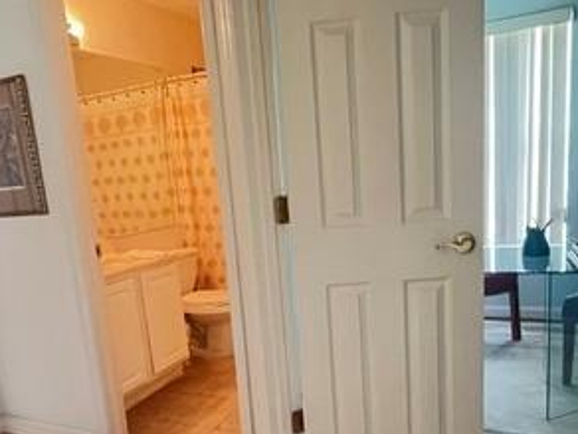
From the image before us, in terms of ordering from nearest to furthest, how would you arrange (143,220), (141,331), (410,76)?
(410,76) → (141,331) → (143,220)

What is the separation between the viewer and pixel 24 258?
7.70ft

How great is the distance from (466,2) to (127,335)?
6.99 feet

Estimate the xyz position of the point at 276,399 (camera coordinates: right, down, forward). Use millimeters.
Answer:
(-47, 646, 1739)

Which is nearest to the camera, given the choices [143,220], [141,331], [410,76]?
[410,76]

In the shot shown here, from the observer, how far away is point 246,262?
70.9 inches

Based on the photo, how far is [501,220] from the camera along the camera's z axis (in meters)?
3.96

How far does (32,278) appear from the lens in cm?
234

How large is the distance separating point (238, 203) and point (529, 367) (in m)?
2.19

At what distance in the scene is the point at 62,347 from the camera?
232cm

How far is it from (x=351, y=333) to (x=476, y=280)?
0.43 m

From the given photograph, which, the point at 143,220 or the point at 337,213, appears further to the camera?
the point at 143,220

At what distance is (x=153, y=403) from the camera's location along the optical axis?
110 inches

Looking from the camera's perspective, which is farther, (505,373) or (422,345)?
(505,373)

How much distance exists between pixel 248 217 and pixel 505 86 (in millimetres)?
2883

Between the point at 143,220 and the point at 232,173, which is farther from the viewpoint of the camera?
the point at 143,220

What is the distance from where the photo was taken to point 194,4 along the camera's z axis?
3941mm

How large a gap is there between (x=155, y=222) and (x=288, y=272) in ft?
6.91

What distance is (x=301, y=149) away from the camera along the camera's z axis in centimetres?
166

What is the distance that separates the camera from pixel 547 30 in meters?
3.77

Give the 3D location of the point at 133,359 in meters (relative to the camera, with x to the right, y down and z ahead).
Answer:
(-0.84, 0.78, 2.68)

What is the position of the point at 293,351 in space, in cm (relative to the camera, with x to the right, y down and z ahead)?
(2, 48, 175)

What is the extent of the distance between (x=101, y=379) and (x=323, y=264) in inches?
49.8
